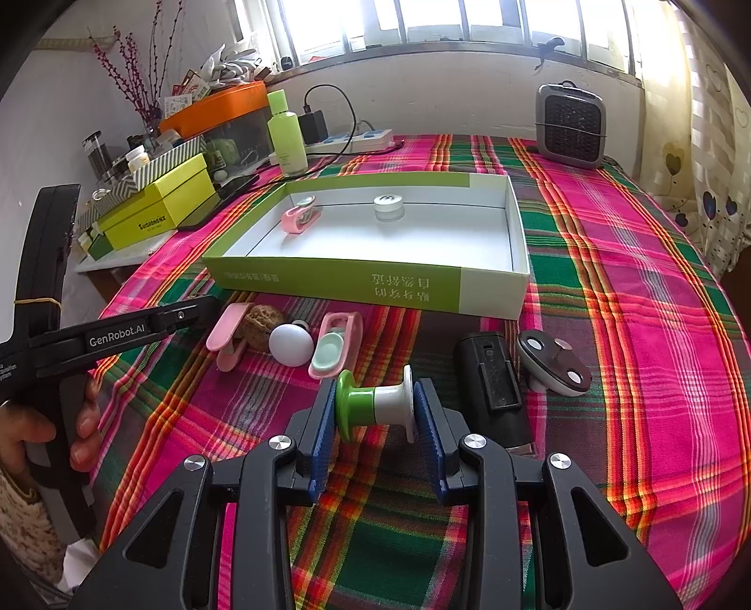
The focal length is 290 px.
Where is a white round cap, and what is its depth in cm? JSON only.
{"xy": [388, 208], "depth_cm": 24.5}
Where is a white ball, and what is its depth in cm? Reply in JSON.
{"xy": [290, 345], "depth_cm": 15.2}
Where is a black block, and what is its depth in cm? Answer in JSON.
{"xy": [493, 390], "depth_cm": 11.1}
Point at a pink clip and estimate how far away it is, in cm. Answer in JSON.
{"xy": [300, 216], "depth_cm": 26.6}
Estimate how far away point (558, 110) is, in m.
0.28
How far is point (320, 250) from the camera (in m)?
0.24
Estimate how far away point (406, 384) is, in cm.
11.0
